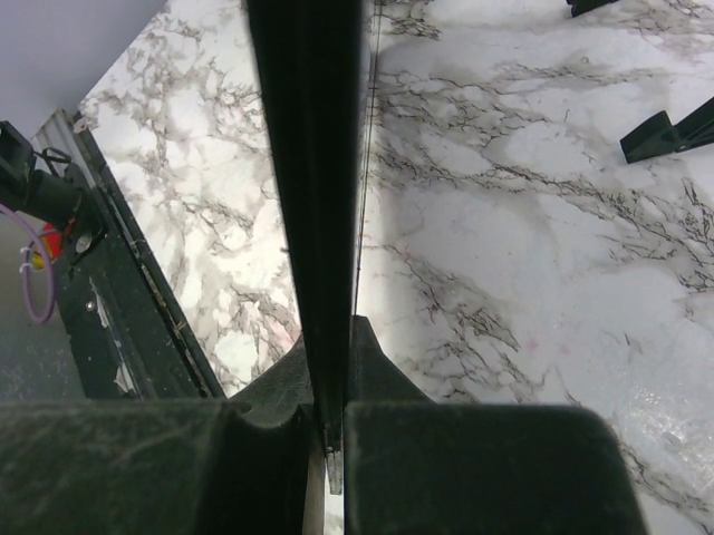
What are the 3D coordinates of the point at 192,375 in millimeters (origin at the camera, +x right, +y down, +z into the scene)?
(-161, 101, 420)

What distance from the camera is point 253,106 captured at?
0.520m

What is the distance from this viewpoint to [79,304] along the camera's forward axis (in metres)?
0.540

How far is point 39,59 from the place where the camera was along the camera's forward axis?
2.400 feet

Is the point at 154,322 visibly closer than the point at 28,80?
Yes

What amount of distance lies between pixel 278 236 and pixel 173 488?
0.407 metres

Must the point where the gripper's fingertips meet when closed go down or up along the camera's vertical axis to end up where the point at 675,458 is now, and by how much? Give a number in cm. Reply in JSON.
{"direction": "down", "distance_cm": 8.3}

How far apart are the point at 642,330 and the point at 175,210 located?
481mm

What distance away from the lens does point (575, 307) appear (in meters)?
0.285

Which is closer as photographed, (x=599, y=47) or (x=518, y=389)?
(x=518, y=389)

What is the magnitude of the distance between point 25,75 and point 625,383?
956mm

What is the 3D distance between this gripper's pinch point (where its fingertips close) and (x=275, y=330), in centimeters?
25.4

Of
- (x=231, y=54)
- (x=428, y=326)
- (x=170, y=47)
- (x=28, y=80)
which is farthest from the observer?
(x=28, y=80)

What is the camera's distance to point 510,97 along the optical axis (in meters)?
0.363

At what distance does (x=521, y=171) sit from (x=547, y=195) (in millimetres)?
30

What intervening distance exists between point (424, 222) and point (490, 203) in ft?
0.177

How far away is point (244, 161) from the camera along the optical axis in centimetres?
49.2

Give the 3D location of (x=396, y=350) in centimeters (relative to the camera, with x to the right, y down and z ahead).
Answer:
(2.8, 6.1, 33.2)

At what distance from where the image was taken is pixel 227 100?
1.806 ft

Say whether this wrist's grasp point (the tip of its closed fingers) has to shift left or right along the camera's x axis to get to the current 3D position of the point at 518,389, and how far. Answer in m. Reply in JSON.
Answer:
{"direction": "right", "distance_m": 0.109}

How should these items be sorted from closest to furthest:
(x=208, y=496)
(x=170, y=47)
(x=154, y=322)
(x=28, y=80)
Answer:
(x=208, y=496), (x=154, y=322), (x=170, y=47), (x=28, y=80)

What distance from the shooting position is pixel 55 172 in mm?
672

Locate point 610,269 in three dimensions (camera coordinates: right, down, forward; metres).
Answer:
(0.163, 0.000, 0.283)

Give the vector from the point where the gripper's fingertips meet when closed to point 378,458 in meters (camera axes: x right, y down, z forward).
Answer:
(0.007, -0.006, -0.118)

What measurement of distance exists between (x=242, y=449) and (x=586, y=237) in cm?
30.6

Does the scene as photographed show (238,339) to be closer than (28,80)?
Yes

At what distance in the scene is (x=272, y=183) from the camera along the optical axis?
46.0 centimetres
